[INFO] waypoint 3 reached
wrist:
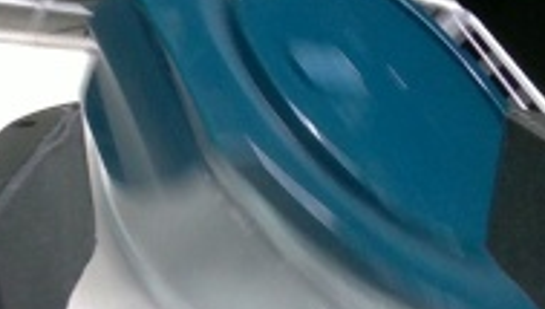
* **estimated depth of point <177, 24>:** 12.9 cm
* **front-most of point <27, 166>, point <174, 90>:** Point <27, 166>
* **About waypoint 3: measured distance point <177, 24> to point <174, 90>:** 1.6 cm
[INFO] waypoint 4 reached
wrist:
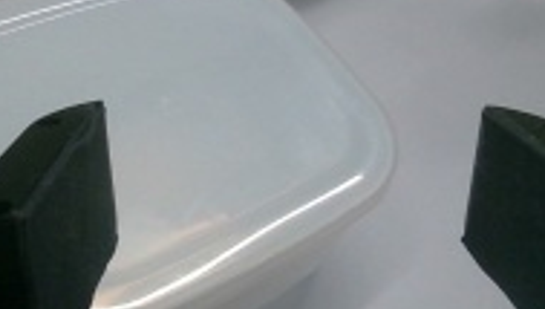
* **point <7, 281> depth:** 7.2 cm
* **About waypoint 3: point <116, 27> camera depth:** 13.2 cm
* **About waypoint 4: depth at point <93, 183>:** 9.5 cm
